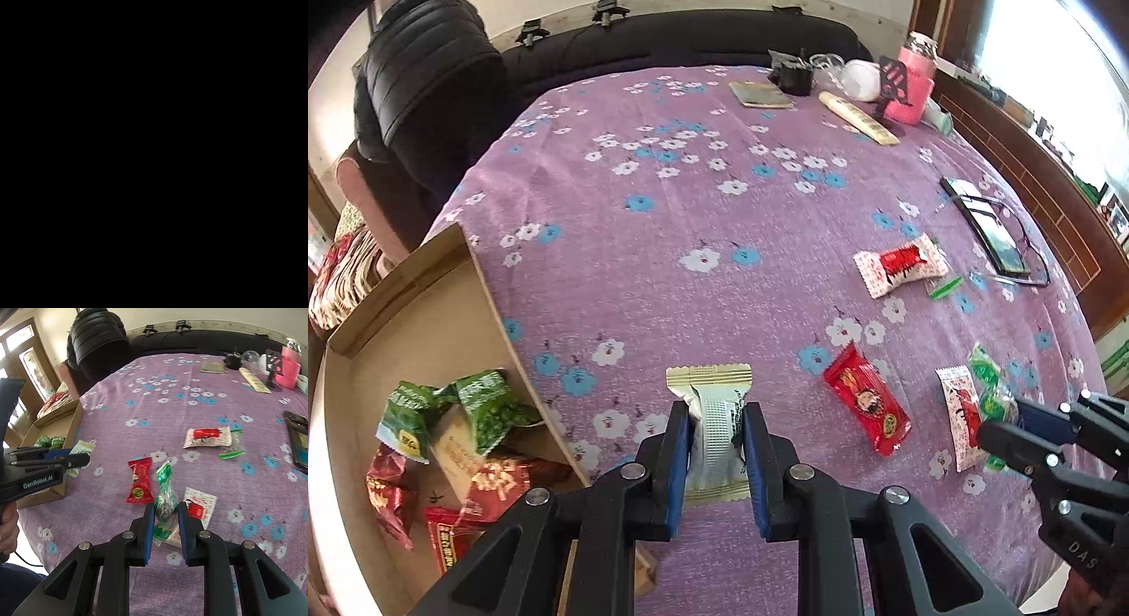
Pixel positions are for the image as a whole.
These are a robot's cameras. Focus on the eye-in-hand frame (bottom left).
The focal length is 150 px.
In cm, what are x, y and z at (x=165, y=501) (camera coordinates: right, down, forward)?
(0.8, 3.1, 11.1)

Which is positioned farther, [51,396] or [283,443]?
[51,396]

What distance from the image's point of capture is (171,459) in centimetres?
21.2

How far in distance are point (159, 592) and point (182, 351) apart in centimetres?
164.2

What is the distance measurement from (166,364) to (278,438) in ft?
1.629

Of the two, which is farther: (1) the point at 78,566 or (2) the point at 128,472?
(2) the point at 128,472

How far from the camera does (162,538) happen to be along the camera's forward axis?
0.112 metres

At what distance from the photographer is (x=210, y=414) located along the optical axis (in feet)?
0.838

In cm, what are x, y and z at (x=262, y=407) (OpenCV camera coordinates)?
(23.8, -12.5, 24.0)

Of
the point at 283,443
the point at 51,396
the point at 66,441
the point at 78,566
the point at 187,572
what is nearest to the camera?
the point at 78,566

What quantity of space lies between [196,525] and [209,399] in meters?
0.286

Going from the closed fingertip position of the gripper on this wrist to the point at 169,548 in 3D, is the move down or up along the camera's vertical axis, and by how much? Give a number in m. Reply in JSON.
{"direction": "down", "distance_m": 0.054}

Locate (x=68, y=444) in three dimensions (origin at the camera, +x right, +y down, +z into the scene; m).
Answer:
(-0.179, -0.037, 0.264)

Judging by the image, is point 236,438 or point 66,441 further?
point 66,441

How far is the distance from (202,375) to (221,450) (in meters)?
0.299

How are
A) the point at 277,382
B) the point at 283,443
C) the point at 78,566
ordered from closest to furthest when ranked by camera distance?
the point at 78,566 < the point at 283,443 < the point at 277,382

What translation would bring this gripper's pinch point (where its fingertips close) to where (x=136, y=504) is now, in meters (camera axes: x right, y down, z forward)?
(-0.035, 0.012, 0.055)

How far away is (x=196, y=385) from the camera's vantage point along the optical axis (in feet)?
1.070

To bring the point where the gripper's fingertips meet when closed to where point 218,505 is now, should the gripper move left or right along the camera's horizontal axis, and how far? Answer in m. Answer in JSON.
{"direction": "right", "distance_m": 0.064}

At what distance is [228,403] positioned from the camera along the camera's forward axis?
0.266 meters

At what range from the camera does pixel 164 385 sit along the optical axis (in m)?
0.358

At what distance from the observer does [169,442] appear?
23.3 centimetres

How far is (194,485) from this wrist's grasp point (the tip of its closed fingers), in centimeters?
6.7

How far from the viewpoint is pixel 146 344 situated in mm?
1198

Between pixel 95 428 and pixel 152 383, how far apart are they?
0.689ft

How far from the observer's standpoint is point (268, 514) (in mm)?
129

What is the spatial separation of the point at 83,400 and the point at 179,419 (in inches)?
14.35
